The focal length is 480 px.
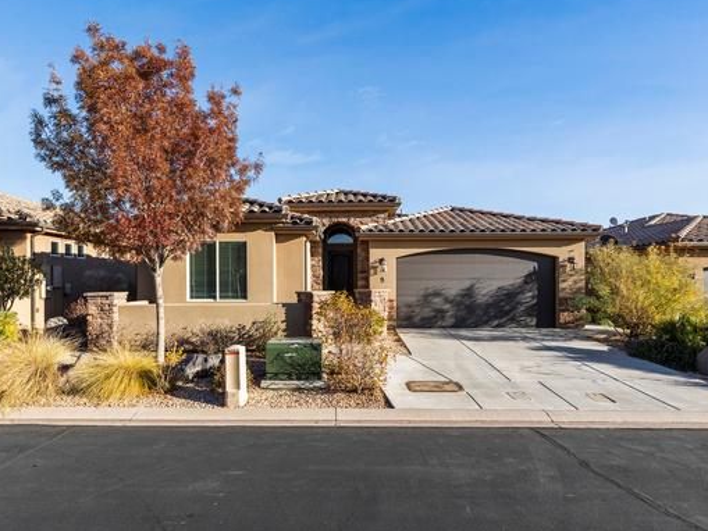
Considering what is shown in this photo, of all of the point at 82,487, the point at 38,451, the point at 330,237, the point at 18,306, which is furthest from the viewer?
the point at 330,237

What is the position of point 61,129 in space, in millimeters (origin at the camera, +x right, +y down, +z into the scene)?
(-5409, -2510, 8778)

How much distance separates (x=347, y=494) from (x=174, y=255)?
6.47 m

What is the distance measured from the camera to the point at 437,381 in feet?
30.5

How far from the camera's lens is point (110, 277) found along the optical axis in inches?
773

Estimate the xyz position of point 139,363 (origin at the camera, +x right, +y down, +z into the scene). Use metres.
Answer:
(-3.83, 1.75, 8.61)

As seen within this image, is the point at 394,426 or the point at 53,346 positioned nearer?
the point at 394,426

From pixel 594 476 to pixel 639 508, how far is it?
0.71m

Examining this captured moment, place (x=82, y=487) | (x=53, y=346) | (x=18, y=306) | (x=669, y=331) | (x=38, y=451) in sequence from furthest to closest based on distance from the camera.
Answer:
(x=18, y=306)
(x=669, y=331)
(x=53, y=346)
(x=38, y=451)
(x=82, y=487)

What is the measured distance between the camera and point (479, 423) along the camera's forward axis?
7105mm

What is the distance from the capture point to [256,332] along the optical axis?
1158 cm

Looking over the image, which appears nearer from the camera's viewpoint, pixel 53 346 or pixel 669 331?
pixel 53 346

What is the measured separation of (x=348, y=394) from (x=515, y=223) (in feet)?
35.1

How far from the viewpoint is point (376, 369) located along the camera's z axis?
9110 mm

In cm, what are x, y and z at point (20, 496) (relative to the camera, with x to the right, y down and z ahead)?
(-327, 226, 472)

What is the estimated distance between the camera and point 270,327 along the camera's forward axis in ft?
38.2

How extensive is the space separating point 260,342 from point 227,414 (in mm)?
4185

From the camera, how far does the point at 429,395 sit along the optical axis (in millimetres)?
8365

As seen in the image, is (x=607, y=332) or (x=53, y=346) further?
(x=607, y=332)

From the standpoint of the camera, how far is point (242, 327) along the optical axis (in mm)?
11571

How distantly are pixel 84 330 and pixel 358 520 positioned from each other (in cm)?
1244

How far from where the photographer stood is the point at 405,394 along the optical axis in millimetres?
8425

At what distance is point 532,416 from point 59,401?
297 inches
